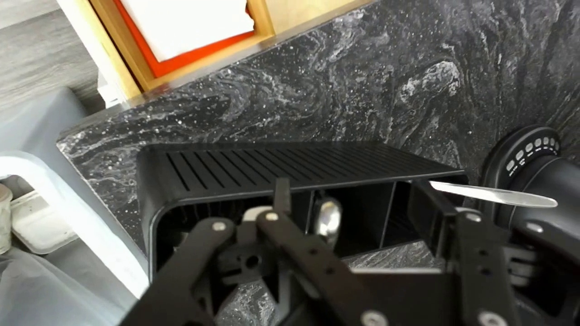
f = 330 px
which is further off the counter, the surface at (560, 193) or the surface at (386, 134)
The surface at (560, 193)
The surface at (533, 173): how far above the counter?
About 0.045 meters
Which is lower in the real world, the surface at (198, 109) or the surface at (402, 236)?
The surface at (198, 109)
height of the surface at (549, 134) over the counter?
About 0.025 meters
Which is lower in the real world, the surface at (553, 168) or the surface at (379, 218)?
The surface at (553, 168)
